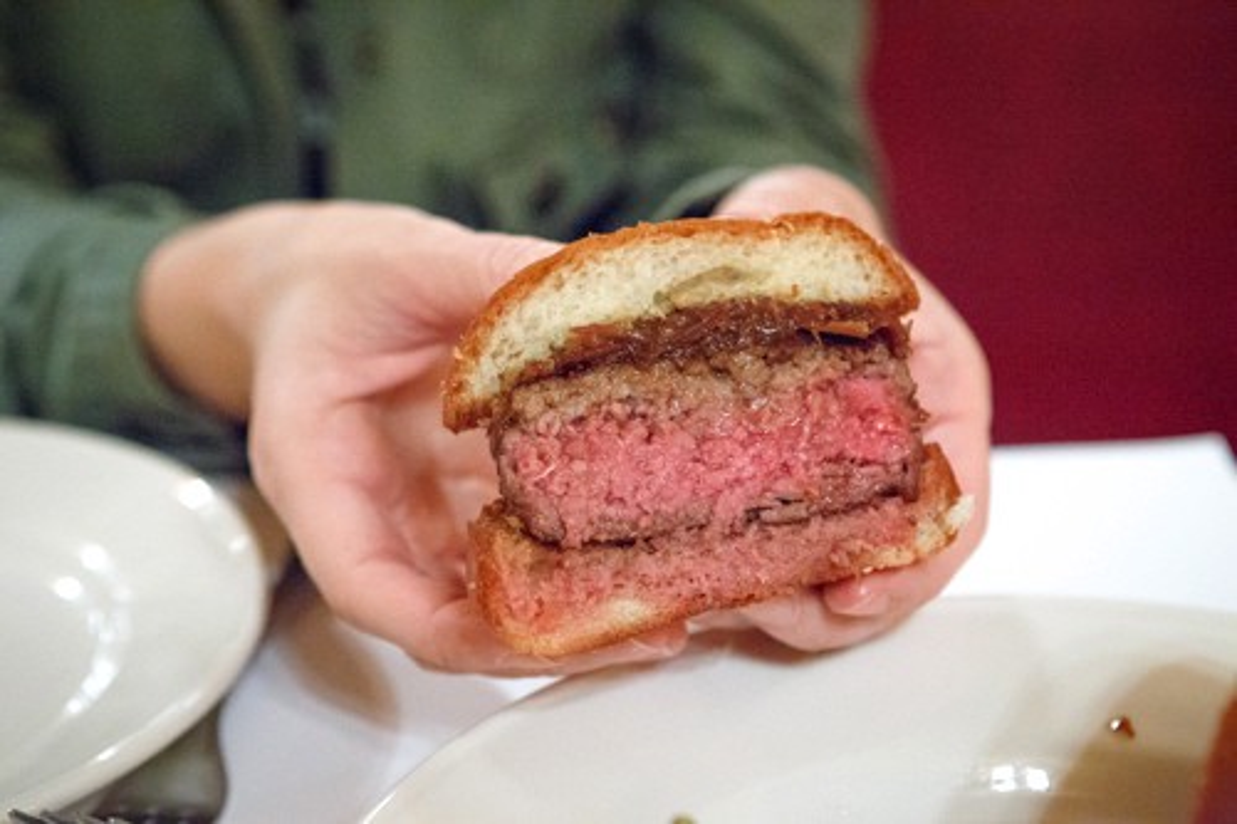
Question: Say the depth of the beef patty. (in metres) A rough figure will do. Tell me briefly.
Answer: About 0.39 m.

Question: Please tell me the depth of the top bun at pixel [671, 288] as seen from the camera. (in metres) A rough figure will do. Tell me briefly.
Answer: The top bun at pixel [671, 288] sits about 0.38 m away.

Question: What's the z-distance of point [330, 431] from the camera? (in metres) A rough figure will do. Tell me briefly.
Answer: Point [330, 431] sits about 0.45 m away.

Question: In this picture, how far from the camera is the bottom bun at pixel [691, 565]? (in metres) A rough figure will do. Tell me briefly.
Answer: It's 0.39 m away.

Question: What is the true 3D distance from the bottom bun at pixel [691, 565] to the top bun at pixel [671, 288]? (in metres) A rough figure will do. Tell me briefly.
Answer: roughly 0.06 m

